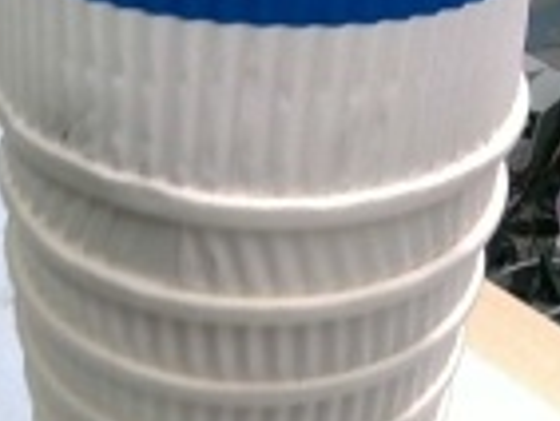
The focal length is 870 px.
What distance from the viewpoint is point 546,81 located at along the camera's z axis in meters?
1.88

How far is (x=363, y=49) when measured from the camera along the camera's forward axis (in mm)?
92

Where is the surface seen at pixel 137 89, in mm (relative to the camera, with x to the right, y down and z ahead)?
(-16, -13, 94)

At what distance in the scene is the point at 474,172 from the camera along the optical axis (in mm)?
110

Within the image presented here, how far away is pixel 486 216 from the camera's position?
0.12 metres

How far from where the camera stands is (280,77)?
0.09 m

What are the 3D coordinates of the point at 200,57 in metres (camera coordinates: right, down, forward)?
(-0.009, -0.016, 0.091)

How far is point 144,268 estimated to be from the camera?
0.11m

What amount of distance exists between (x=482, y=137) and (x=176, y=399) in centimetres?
5.3

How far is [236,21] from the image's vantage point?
0.09 m

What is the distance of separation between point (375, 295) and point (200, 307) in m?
0.02

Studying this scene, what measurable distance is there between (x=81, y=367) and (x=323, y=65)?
0.06 meters

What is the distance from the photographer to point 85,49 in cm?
9.5

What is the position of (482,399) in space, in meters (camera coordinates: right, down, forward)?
(0.101, 0.095, 0.452)

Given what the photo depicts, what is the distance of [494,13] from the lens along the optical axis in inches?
3.94

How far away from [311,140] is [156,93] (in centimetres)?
1.8

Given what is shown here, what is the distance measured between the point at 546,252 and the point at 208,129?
167.1 centimetres

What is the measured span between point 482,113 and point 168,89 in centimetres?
3.9
